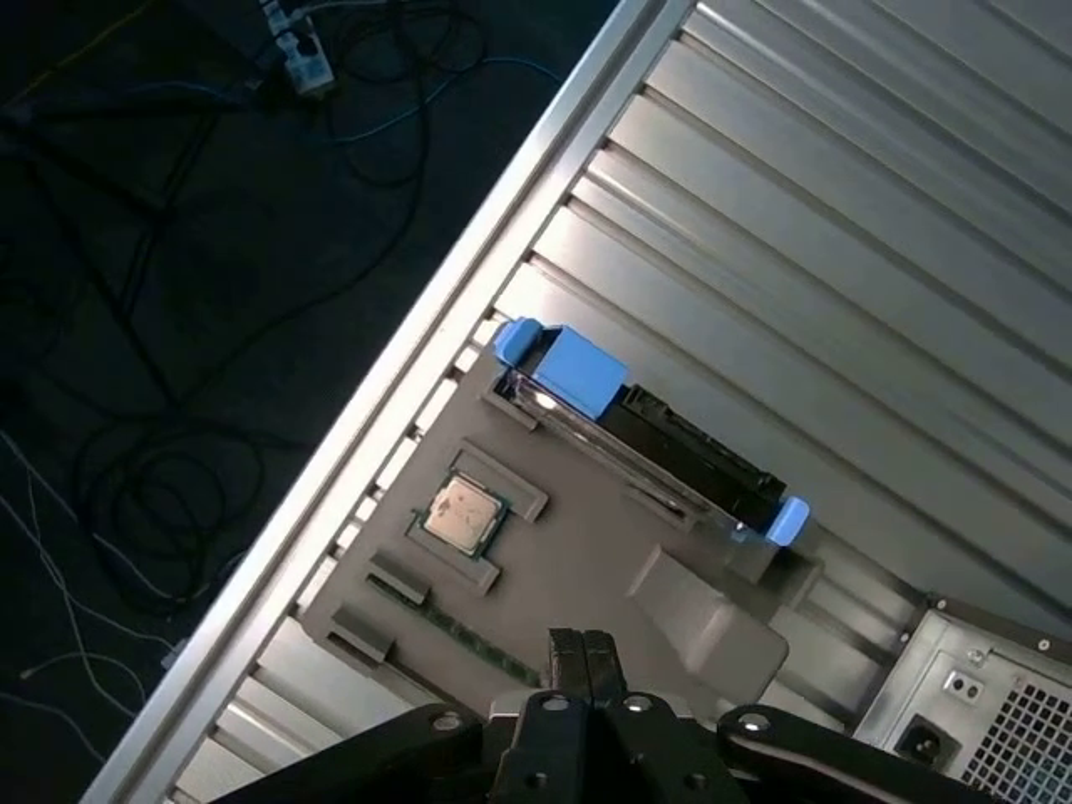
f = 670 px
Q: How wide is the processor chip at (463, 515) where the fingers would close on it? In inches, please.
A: Somewhere near 1.4 inches.
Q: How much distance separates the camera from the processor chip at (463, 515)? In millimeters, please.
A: 353 millimeters, roughly.
